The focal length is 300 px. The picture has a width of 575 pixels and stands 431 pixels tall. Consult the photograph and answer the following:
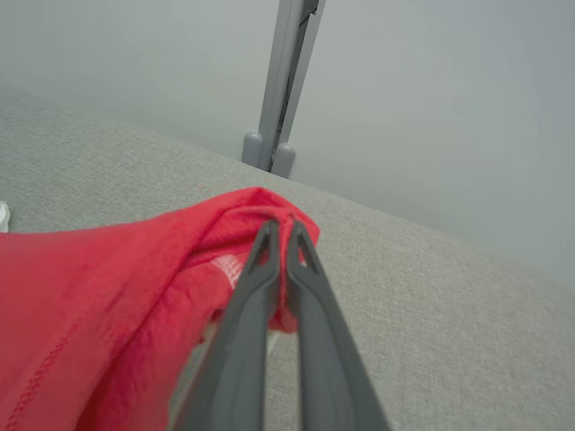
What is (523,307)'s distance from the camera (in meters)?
0.26

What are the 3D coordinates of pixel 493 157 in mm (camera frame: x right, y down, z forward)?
(342, -96, 479)

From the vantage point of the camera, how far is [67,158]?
0.26 m

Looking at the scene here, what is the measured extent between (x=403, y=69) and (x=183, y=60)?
14.83 inches

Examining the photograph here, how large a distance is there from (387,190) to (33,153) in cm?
53.6

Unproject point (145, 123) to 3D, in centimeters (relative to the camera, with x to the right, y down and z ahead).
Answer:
(-31.1, -20.3, 63.1)

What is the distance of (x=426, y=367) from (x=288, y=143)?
0.46m

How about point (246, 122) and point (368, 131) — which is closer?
point (368, 131)

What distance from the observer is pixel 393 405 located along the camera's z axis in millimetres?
173

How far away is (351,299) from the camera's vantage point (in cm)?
21.8

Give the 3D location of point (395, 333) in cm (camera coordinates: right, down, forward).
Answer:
(7.6, 8.4, 20.7)

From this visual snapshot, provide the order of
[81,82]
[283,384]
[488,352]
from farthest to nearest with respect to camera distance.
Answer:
[81,82], [488,352], [283,384]

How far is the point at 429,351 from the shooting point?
0.669 ft

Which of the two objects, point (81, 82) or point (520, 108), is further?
point (81, 82)

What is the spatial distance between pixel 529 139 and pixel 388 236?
1.150ft

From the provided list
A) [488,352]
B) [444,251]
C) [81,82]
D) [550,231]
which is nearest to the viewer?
[488,352]

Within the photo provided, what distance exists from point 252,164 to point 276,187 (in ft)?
1.05

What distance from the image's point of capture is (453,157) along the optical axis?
19.66 inches

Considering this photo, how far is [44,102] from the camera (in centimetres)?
32.3

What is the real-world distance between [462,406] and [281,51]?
49.8 centimetres

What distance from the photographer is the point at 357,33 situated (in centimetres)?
42.1

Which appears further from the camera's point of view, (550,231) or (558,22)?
(550,231)

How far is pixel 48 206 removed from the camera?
8.36 inches
